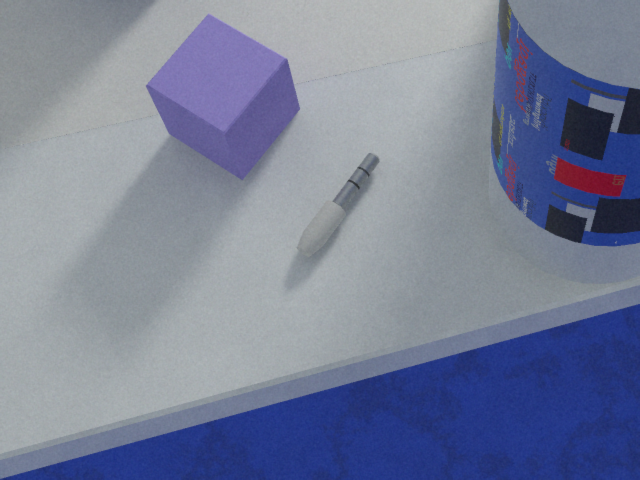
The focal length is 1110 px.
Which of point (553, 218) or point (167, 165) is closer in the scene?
point (553, 218)

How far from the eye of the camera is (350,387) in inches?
53.60

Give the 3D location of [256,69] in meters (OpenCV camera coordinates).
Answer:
(-0.027, -0.072, 0.468)

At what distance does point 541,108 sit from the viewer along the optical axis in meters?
0.355

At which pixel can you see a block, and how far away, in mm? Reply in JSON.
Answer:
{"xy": [225, 95], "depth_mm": 465}

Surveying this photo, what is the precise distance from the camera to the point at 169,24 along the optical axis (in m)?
0.536

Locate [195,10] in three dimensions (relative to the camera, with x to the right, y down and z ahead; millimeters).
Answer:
(-61, -112, 537)

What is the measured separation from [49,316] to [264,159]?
11.8 centimetres

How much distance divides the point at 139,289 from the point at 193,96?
0.087m

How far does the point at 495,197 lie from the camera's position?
0.458m

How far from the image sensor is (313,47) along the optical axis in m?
0.521

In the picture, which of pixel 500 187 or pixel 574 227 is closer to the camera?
pixel 574 227

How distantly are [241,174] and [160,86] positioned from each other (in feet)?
0.176

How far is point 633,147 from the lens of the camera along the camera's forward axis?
0.350 meters

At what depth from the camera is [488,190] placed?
48.2cm

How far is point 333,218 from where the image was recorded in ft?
1.556

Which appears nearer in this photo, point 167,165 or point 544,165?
point 544,165

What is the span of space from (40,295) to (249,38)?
0.476 feet
